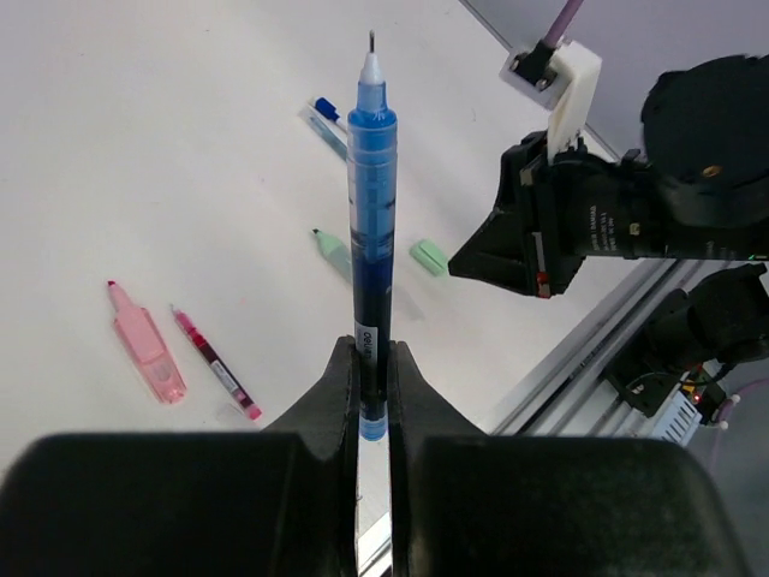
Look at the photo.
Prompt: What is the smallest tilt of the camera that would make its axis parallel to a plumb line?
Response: 33 degrees

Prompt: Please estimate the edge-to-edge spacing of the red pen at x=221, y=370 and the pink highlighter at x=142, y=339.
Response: 0.7 inches

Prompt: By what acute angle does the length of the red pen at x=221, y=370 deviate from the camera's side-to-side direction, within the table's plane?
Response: 47 degrees

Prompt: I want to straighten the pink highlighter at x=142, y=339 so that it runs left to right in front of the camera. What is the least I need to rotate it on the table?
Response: 54 degrees

